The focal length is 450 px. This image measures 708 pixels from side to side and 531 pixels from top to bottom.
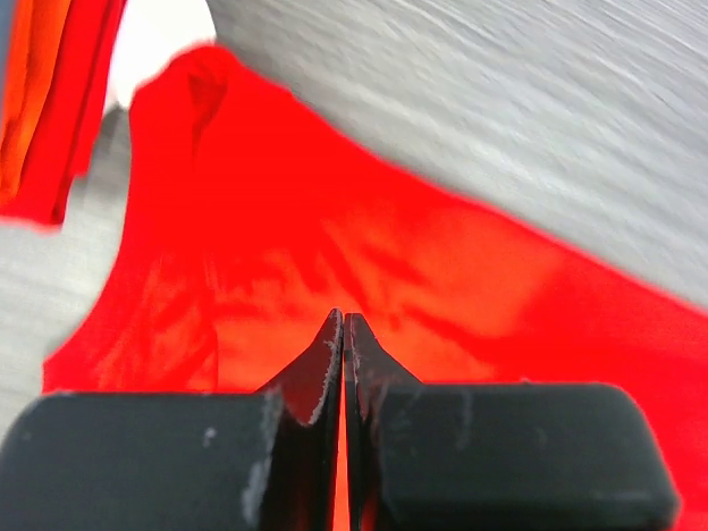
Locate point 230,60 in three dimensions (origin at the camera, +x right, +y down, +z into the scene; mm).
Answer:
(-56, -93, 201)

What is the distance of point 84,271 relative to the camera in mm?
224

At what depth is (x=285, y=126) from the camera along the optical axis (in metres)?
0.214

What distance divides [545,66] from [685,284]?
0.515ft

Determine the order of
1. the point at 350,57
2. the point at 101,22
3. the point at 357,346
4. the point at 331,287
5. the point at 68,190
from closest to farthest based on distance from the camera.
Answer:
the point at 357,346 < the point at 101,22 < the point at 68,190 < the point at 350,57 < the point at 331,287

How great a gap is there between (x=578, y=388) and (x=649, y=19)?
10.15 inches

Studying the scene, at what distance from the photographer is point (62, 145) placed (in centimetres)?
16.5

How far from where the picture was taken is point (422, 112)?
8.63 inches

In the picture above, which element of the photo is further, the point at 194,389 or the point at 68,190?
the point at 194,389

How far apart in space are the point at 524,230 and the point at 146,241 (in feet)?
0.647

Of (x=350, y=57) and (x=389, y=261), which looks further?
(x=389, y=261)

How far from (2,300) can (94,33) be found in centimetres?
14.9

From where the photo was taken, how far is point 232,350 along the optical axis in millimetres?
238

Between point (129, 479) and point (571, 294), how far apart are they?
26.5cm

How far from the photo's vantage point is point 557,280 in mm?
251

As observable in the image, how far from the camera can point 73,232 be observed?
21.8cm

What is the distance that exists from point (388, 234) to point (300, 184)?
0.171ft

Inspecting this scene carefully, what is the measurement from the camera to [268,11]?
0.656 ft

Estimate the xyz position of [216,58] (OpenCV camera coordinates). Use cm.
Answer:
(-6.2, -9.3, 20.0)

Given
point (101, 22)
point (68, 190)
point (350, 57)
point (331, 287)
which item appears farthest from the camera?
point (331, 287)

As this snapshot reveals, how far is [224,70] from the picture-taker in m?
0.202

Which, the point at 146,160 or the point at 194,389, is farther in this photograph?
the point at 194,389

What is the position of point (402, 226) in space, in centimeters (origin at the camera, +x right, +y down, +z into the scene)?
(2.5, -2.0, 23.2)
